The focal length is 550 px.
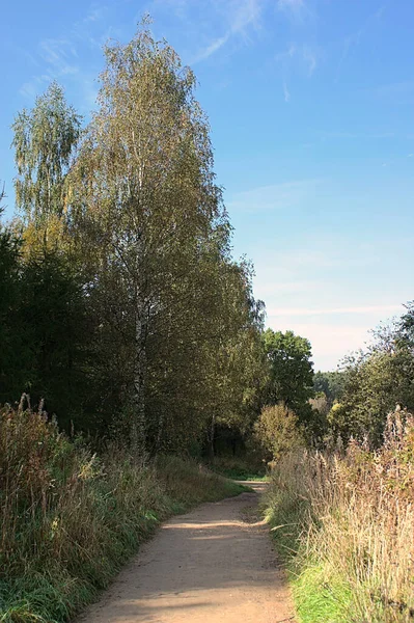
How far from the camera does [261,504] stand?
14.8 m

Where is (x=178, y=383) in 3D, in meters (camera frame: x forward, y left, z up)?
(16.70, 0.86, -2.20)

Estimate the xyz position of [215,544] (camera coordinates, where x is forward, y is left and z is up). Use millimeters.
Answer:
(8516, -129, -3629)

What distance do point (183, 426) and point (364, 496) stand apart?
485 inches

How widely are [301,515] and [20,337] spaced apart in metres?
7.77

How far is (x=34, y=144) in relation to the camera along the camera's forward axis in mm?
26531

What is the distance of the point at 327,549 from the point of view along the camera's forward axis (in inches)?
224

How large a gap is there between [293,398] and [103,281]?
35.8 meters

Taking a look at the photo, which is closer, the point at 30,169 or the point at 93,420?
the point at 93,420

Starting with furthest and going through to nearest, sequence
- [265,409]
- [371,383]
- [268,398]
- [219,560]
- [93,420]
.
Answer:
1. [268,398]
2. [265,409]
3. [371,383]
4. [93,420]
5. [219,560]

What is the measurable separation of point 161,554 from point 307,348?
4640 cm

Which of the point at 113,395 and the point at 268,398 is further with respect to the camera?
the point at 268,398

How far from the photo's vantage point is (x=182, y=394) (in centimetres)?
1684

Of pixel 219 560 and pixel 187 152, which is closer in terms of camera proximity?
pixel 219 560

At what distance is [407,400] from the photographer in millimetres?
21312

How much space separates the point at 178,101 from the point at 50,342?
9524mm

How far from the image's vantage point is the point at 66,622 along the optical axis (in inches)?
199

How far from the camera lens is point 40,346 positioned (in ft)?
48.6

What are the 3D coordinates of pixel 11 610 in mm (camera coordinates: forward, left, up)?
(4535, 1618, -2475)

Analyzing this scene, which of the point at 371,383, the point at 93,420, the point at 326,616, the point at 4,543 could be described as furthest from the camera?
the point at 371,383

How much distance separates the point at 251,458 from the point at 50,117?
31.5m

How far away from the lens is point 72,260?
1758 centimetres

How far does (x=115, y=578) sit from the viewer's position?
21.3ft
